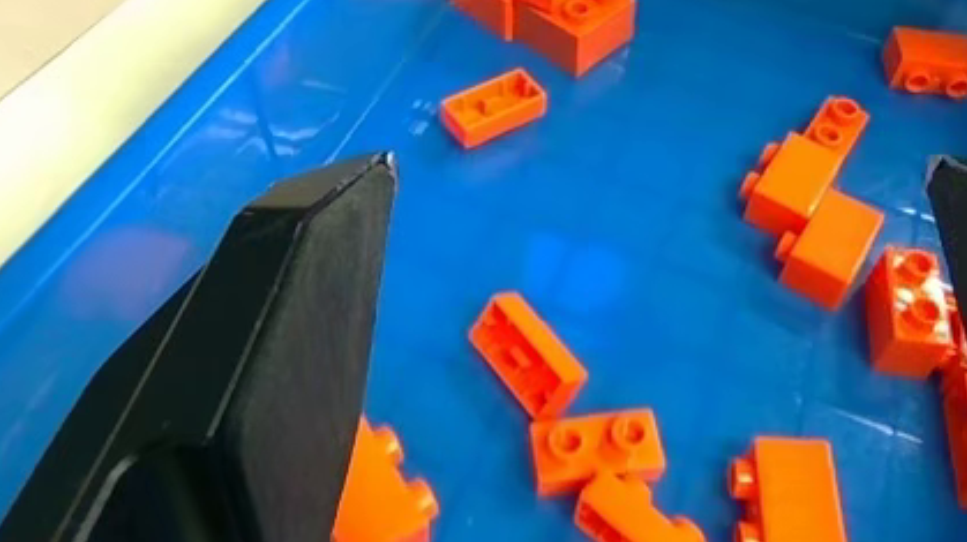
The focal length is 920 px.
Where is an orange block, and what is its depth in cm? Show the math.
Pixel: (790, 538)
Endpoints: (746, 518), (840, 510)
Size in pixels = √((840 − 746)² + (518 − 510)²) = 94 px
Physical size ≈ 2.1 cm
Depth = focal length × physical size ÷ size in pixels = 920 × 2.1 ÷ 94 = 20.6 cm
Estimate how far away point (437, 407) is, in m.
0.23
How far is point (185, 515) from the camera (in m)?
0.06
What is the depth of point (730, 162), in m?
0.30
